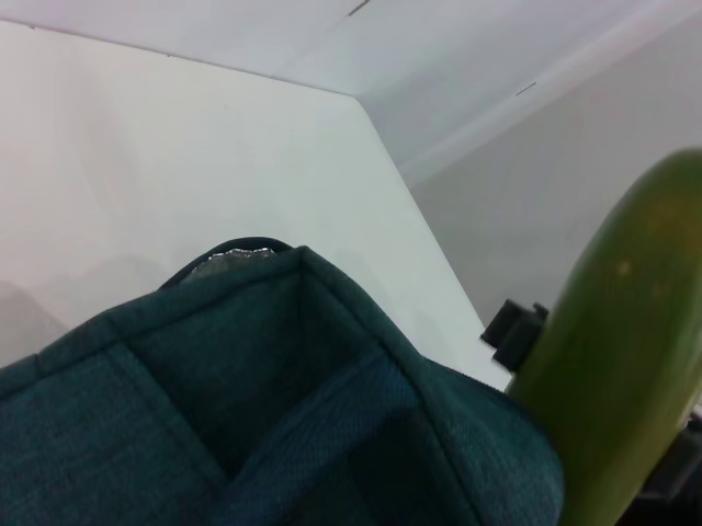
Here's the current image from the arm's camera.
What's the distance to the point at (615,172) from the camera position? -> 145.5 centimeters
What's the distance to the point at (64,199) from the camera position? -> 37.7 centimeters
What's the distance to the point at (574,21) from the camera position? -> 97.1 centimeters
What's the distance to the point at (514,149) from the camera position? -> 149.2 centimeters
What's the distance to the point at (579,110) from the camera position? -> 142.0 centimeters
